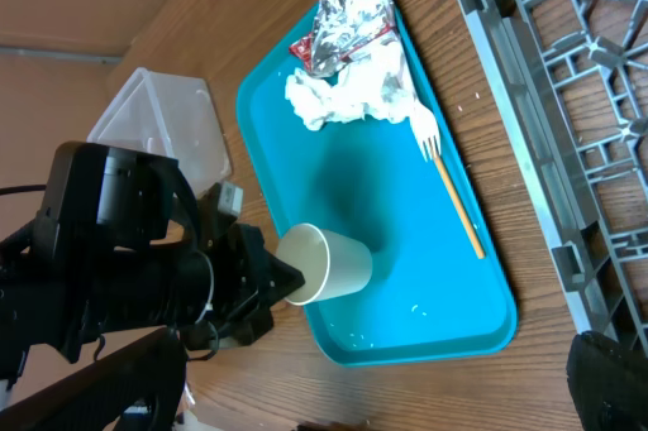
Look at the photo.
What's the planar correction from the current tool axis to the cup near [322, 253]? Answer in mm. 54 millimetres left, then 140 millimetres down
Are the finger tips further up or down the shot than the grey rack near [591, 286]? down
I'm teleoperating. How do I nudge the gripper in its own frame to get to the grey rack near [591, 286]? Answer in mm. 142 millimetres right, then 92 millimetres down, then 152 millimetres forward
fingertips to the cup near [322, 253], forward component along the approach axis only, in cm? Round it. 27 centimetres
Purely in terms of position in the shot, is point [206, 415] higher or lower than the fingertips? lower
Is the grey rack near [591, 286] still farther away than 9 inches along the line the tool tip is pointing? no
